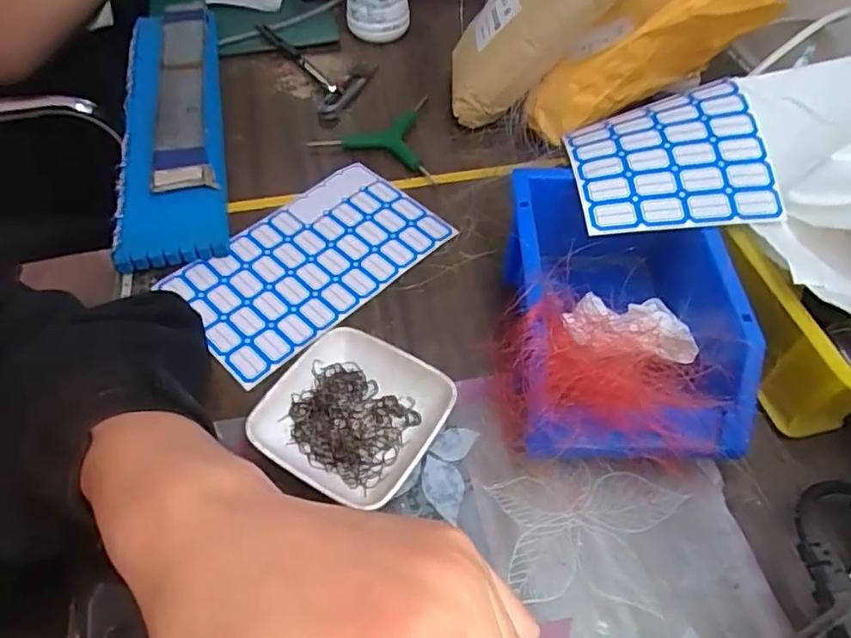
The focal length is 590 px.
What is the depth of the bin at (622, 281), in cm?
36.3
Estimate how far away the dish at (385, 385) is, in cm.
35.3
